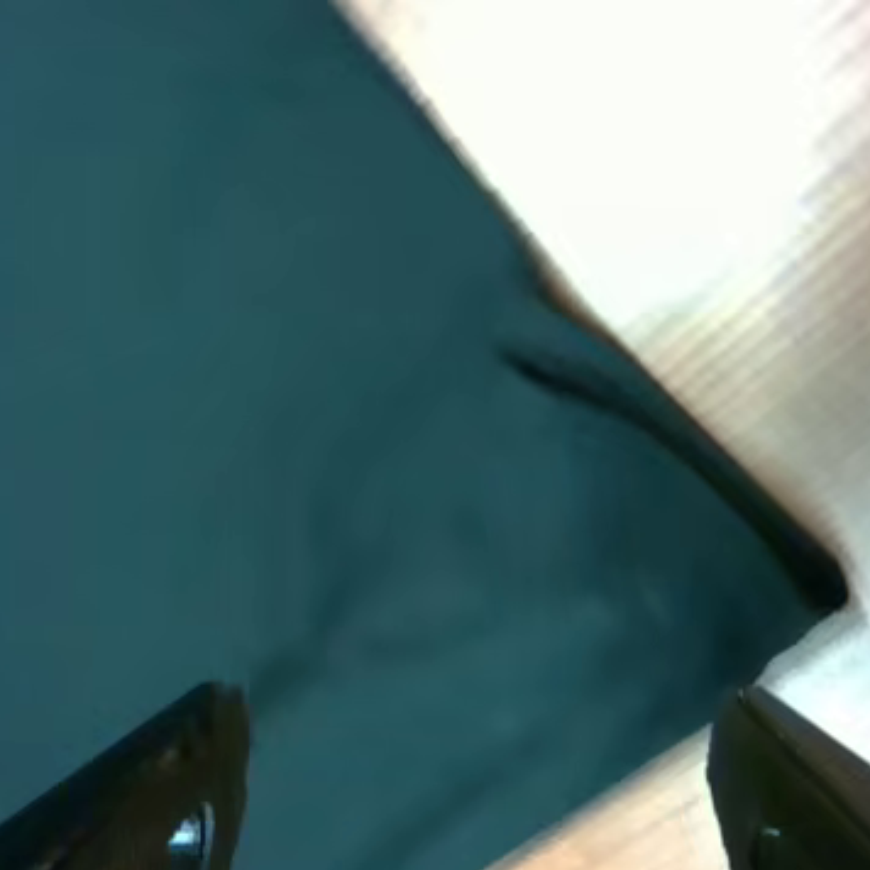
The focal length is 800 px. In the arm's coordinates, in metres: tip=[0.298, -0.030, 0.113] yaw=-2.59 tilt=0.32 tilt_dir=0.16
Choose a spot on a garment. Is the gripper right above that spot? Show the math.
Garment: at (145, 438)
Going straight down, the gripper lands at: (618, 435)
Gap right in the picture ≈ -0.154 m
Gap up in the picture ≈ -0.018 m
Picture right, in the arm's axes = (cos(yaw), sin(yaw)) = (cos(-2.59), sin(-2.59)) = (-0.852, -0.524)
Picture up, in the arm's axes = (-sin(yaw), cos(yaw)) = (0.524, -0.852)
Move = gap right · picture right + gap up · picture up = -0.154 · (-0.852, -0.524) + (-0.018) · (0.524, -0.852) = (0.122, 0.096) m
New position = tip + move = (0.298, -0.030) + (0.122, 0.096) = (0.420, 0.066) m
Distance to move = √(0.122² + 0.096²) = 0.155 m
Lined up (within 0.02 m)? 0.155 ≥ 0.02, so no
